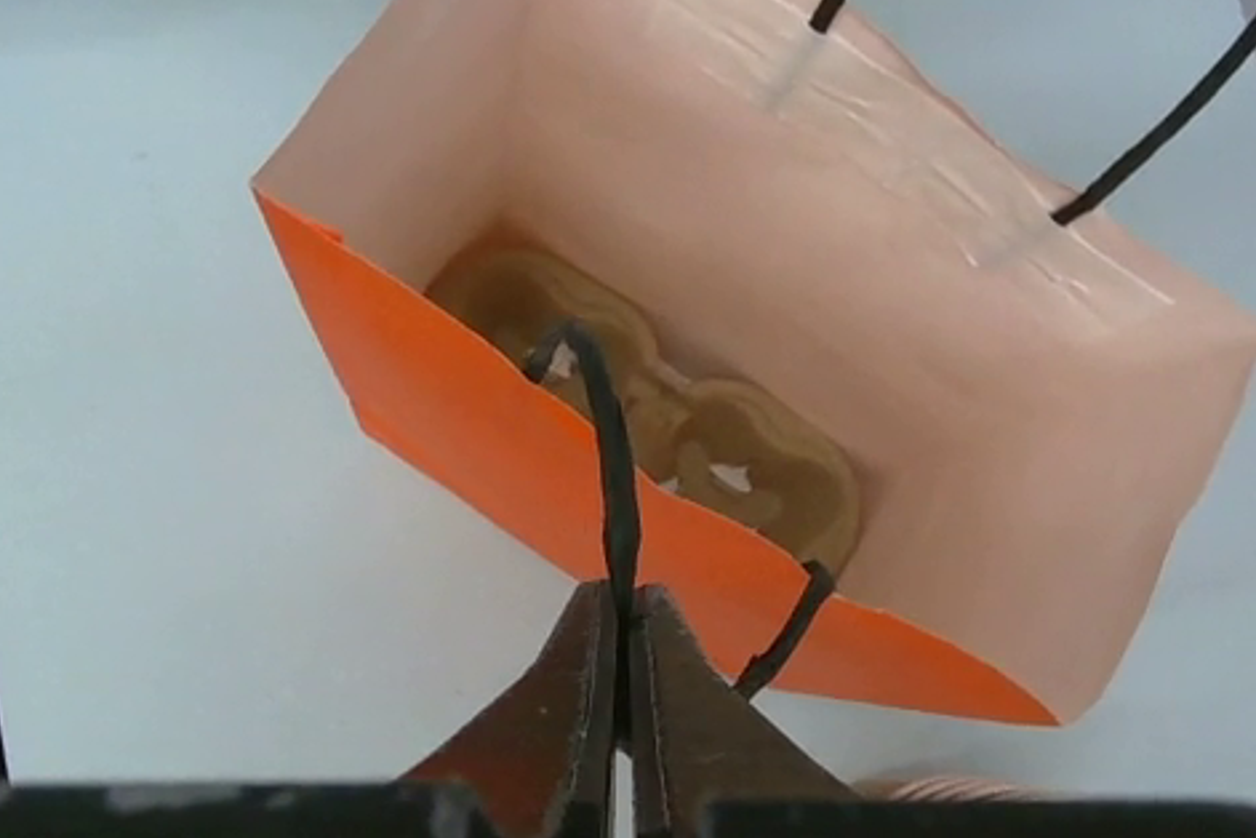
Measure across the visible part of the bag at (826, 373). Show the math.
True size ≈ 22.9 cm
Edge pixels: (360, 44), (1147, 599)
Apparent size = √((1147 - 360)² + (599 - 44)²) = 963 px
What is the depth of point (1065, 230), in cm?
26.7
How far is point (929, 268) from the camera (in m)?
0.312
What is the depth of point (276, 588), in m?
0.455
